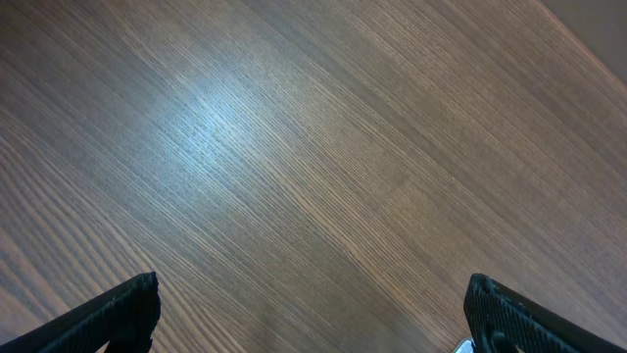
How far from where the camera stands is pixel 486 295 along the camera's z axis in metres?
0.084

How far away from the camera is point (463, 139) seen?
33.9 centimetres

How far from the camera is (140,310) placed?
3.38 inches

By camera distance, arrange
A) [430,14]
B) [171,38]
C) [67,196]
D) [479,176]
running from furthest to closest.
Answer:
[430,14]
[479,176]
[171,38]
[67,196]

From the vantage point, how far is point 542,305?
32.3cm

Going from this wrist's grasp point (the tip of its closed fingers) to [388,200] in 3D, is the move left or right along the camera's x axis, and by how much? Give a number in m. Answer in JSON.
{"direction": "right", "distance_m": 0.074}

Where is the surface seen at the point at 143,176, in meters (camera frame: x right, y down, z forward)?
(-0.154, -0.001, 0.284)

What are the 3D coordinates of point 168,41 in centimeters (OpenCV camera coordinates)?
(-14.3, -13.2, 30.7)

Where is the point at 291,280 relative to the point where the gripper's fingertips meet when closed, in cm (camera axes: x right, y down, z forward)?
(-2.0, 6.0, 19.4)

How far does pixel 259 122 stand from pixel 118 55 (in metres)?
0.146

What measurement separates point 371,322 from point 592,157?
12.40 inches

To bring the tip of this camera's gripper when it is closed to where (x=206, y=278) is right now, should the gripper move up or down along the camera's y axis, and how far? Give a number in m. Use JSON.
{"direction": "down", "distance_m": 0.055}

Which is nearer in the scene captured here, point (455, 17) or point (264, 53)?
point (264, 53)

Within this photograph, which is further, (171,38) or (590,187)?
(590,187)

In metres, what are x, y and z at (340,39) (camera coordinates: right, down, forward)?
(0.027, -0.145, 0.335)

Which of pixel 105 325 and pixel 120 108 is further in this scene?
pixel 120 108

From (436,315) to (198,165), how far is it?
10.50 inches

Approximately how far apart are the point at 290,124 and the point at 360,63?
0.101 meters

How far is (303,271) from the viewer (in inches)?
11.50

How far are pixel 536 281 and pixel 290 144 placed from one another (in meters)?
0.290

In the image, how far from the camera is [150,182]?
28.4 cm

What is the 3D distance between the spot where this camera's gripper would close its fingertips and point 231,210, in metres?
0.210

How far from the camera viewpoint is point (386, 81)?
0.336m

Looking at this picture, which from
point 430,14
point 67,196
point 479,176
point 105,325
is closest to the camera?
point 105,325

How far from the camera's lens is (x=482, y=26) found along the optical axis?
0.365 m

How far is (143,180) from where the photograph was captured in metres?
0.283

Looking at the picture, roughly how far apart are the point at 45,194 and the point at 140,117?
0.102 m
